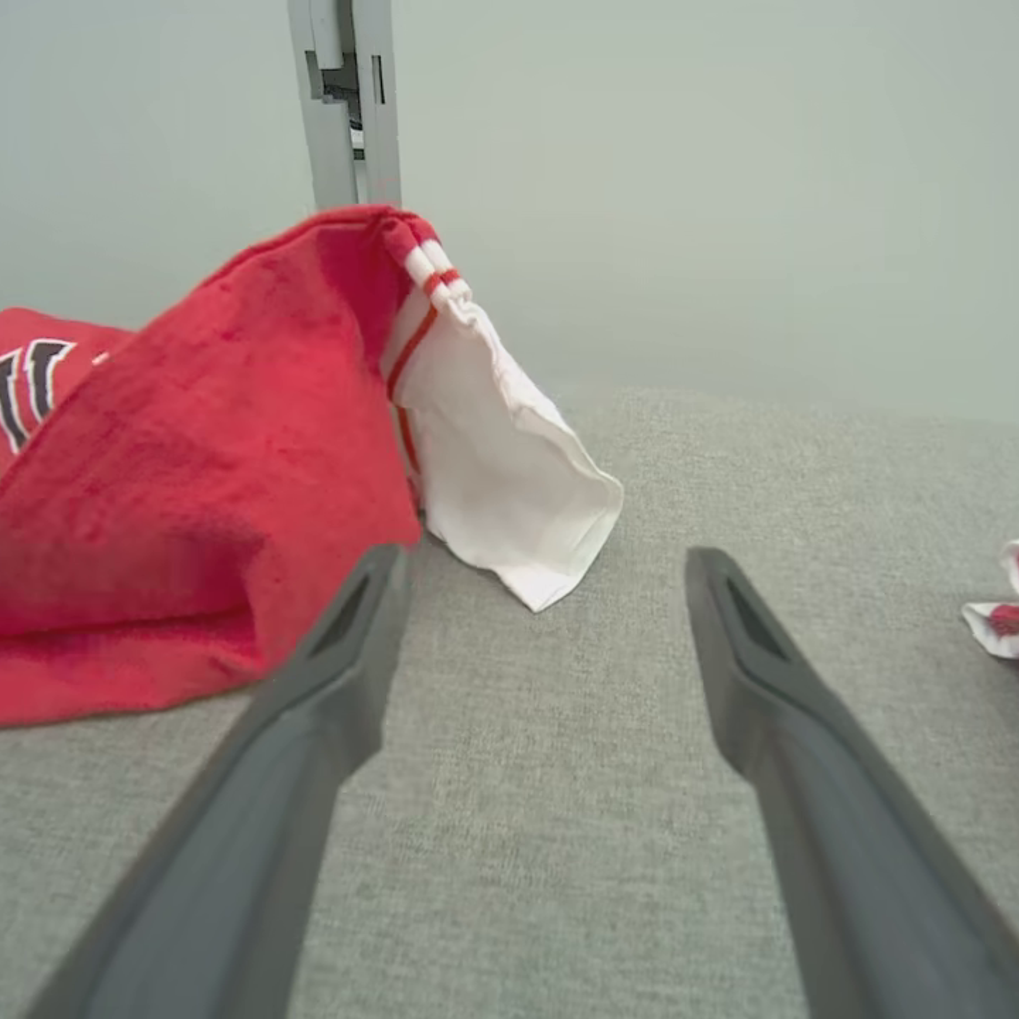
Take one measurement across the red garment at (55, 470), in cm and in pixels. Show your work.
Actual size: about 12.9 cm
Edge pixels: (8, 312), (127, 709)
Size in the image = sqrt((127 - 8)^2 + (709 - 312)^2) = 414 px
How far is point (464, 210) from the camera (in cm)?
62.8
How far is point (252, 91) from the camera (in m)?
0.588
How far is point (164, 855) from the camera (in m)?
0.060
